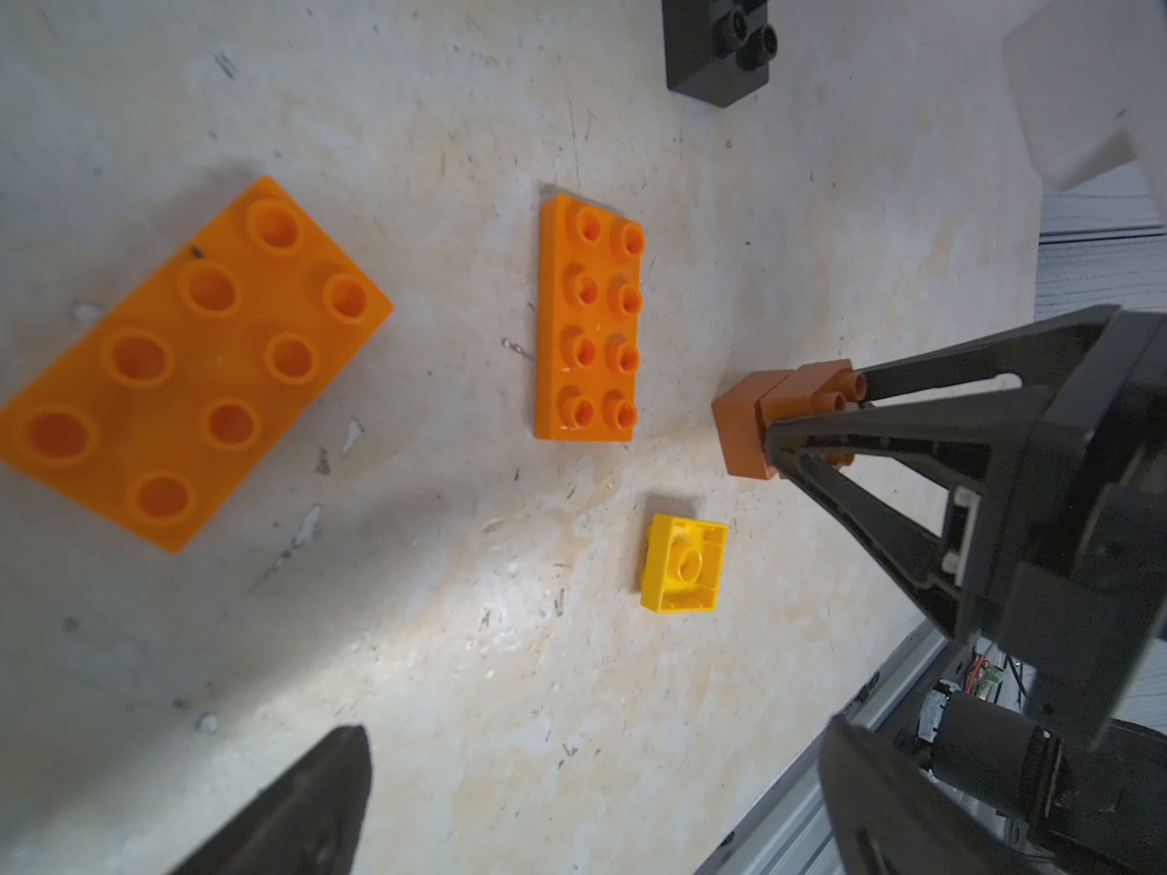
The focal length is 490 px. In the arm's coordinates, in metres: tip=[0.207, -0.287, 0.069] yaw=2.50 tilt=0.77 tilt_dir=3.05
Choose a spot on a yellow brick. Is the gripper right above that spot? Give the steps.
Yellow brick: pixel (685, 564)
Spot straight below the gripper: (460, 640)
Offset right in the image ≈ 0.085 m
Offset up in the image ≈ 0.007 m
Image right, in the arm's axes = (cos(yaw), sin(yaw)) = (cos(2.50), sin(2.50)) = (-0.801, 0.598)
Image up, in the arm's axes = (-sin(yaw), cos(yaw)) = (-0.598, -0.801)
Move = offset right · image right + offset up · image up = 0.085 · (-0.801, 0.598) + 0.007 · (-0.598, -0.801) = (-0.072, 0.045) m
New position = tip + move = (0.207, -0.287) + (-0.072, 0.045) = (0.135, -0.242) m
Length of the move = √((-0.072)² + 0.045²) = 0.085 m
Lined up (within 0.02 m)? 0.085 ≥ 0.02, so no
